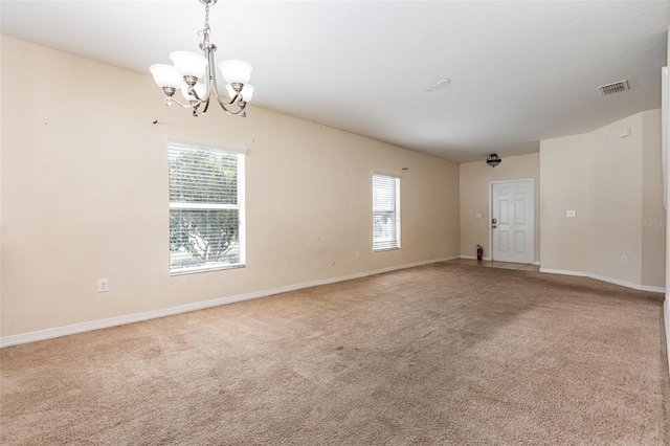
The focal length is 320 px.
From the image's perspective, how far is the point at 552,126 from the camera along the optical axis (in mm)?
5441

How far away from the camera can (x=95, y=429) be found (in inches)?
65.1

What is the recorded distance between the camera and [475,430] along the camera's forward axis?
1604 millimetres

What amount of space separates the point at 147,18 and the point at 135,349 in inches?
105

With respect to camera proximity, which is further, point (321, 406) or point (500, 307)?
point (500, 307)

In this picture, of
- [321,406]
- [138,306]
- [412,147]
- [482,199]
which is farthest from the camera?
[482,199]

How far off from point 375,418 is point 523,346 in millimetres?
1668

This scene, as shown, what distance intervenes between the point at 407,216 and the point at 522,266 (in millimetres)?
2883

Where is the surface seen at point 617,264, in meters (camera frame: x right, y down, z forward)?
(4.67, 0.68, 5.31)

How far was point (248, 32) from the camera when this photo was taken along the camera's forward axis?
2.71 m

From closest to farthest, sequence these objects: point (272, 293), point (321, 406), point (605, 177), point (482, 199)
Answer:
1. point (321, 406)
2. point (272, 293)
3. point (605, 177)
4. point (482, 199)

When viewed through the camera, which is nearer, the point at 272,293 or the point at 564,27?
the point at 564,27

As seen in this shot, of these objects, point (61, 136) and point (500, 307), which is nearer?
point (61, 136)

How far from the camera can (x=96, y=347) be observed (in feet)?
9.03

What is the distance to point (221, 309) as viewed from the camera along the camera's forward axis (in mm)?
3900

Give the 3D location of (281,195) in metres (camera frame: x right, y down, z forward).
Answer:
(-0.80, -0.41, 4.77)

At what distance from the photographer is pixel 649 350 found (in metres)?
2.58

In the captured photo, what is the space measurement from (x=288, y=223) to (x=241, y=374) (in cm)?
282

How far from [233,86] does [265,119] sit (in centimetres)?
244

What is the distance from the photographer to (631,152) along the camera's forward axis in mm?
5008

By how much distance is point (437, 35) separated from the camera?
108 inches

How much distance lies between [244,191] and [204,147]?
0.74 m

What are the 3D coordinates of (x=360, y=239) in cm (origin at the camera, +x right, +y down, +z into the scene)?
(48, 30, 601)
